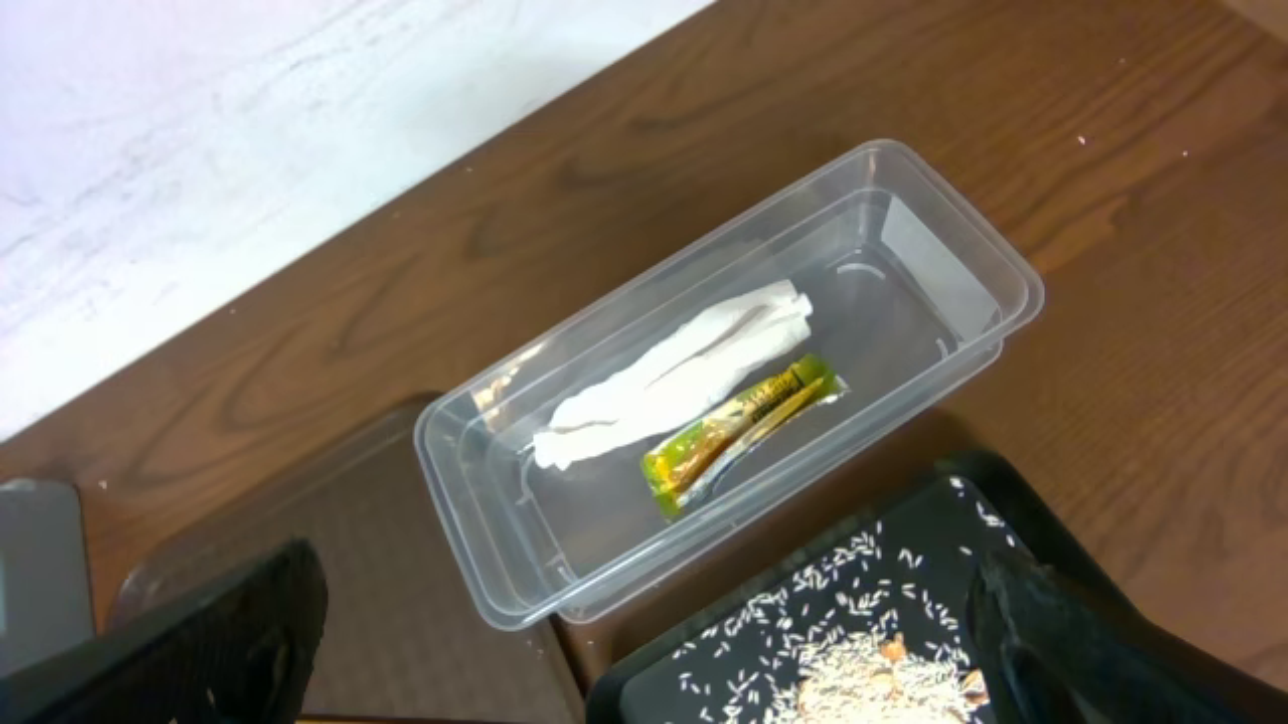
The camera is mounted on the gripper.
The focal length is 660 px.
For a two-finger grasp, how wide is the white tissue near [745, 330], in inches?
Answer:
2.0 in
